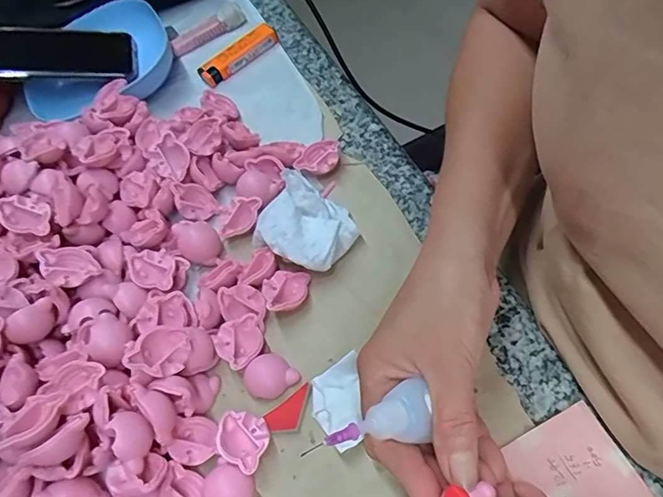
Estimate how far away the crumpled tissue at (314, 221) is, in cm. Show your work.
Endpoints: (281, 173), (358, 238)
Actual size ≈ 7.0 cm
Apparent size = sqrt((358 - 281)^2 + (238 - 173)^2) = 101 px
Focal length ≈ 500 px
Distance from the camera = focal length * actual size / apparent size = 500 * 7.0 / 101 = 34.7 cm
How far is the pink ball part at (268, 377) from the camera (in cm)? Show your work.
Endpoints: (286, 360), (251, 395)
Actual size ≈ 3.1 cm
Apparent size = sqrt((286 - 251)^2 + (395 - 360)^2) = 49 px
Distance from the camera = focal length * actual size / apparent size = 500 * 3.1 / 49 = 31.6 cm
